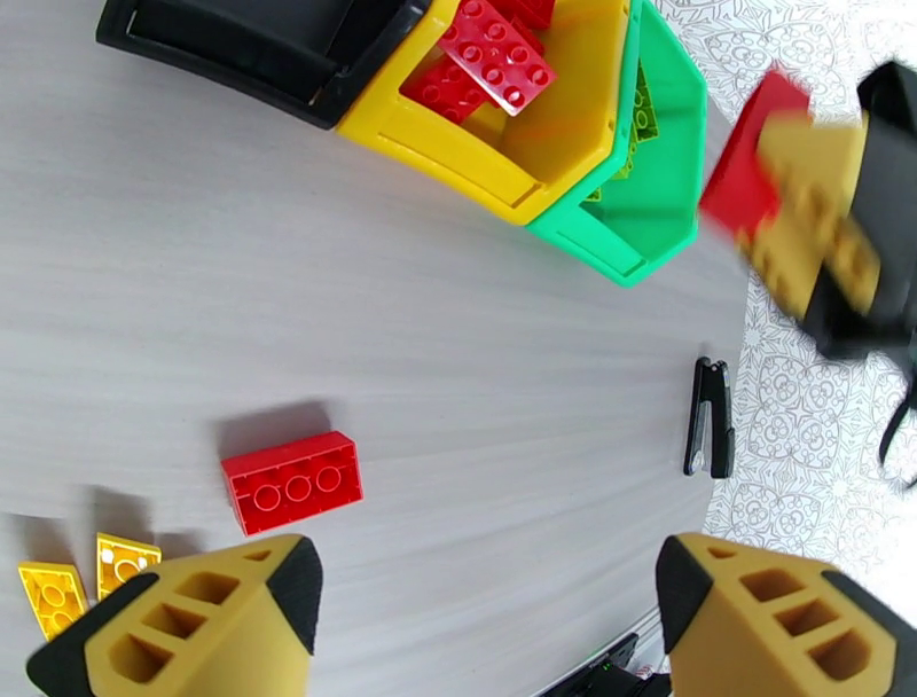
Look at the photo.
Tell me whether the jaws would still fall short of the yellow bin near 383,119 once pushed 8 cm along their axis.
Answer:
yes
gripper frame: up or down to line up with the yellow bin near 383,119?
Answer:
up
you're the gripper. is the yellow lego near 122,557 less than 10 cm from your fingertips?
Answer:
no
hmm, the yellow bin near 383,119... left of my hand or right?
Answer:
left
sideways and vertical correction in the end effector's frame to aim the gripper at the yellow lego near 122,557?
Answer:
15.2 cm left; 6.4 cm down
